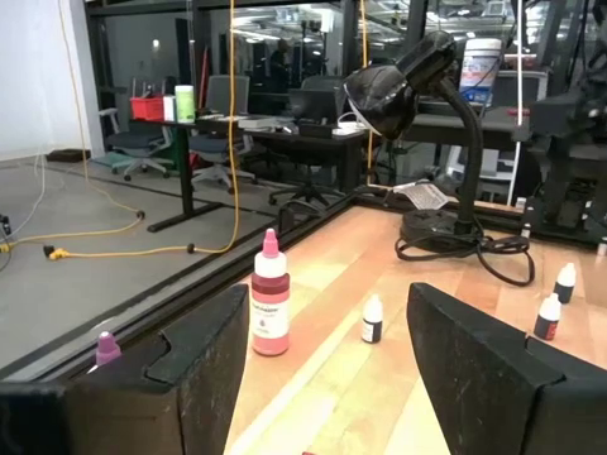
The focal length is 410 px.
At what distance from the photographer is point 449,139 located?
1.037 meters

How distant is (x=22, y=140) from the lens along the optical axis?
418.5 centimetres

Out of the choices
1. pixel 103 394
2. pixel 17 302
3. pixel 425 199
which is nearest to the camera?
pixel 103 394

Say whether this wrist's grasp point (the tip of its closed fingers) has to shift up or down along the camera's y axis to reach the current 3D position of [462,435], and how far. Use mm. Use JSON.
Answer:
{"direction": "down", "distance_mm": 20}

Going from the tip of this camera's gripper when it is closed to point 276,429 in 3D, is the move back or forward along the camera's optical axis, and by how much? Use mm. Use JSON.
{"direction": "forward", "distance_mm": 193}

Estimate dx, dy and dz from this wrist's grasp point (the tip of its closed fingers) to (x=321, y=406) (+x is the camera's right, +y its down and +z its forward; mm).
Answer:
(6, 123, 215)

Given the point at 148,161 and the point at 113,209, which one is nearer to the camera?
the point at 113,209

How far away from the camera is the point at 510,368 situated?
65 millimetres

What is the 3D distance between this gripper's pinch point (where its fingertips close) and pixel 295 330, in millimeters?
323

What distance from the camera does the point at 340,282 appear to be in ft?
1.714

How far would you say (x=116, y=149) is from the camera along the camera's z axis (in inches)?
180.02

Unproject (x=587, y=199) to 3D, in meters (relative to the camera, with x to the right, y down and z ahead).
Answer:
(0.449, -0.045, 0.652)

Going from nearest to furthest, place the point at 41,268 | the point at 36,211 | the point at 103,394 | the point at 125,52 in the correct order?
the point at 103,394, the point at 41,268, the point at 36,211, the point at 125,52

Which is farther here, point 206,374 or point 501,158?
point 501,158

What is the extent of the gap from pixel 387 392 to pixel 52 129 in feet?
16.510

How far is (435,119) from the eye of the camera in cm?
107.1

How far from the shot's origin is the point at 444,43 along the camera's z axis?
1.890 feet

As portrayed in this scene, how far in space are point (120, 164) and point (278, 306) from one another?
4.490 m

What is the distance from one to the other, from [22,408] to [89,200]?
3923mm

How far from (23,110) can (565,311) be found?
501.3cm

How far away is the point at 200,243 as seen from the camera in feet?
8.941

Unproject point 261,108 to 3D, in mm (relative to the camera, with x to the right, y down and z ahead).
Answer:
(-377, -1056, 3624)

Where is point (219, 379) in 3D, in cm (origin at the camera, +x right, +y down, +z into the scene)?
(-1.6, 2.8, 7.5)

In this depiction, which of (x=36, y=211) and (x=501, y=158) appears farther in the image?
(x=36, y=211)

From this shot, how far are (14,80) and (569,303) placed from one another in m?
5.006

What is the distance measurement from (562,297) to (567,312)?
2.1 centimetres

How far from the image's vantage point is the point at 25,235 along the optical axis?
2.734 meters
